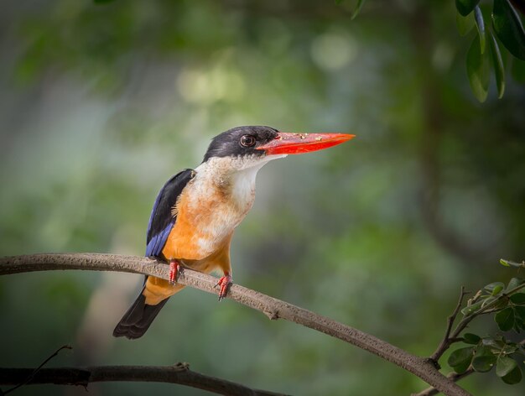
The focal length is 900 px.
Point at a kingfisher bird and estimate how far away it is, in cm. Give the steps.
Pixel: (209, 211)
Edges: (113, 334), (276, 129)
Size in the image = sqrt((276 - 113)**2 + (334 - 129)**2) = 262 px
Actual size ~ 20.0 cm
Distance from the camera = focal length * actual size / size in the image = 900 * 20.0 / 262 = 68.7 cm
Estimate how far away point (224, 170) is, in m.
0.680
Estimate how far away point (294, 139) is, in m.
0.661
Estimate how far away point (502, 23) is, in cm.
56.6
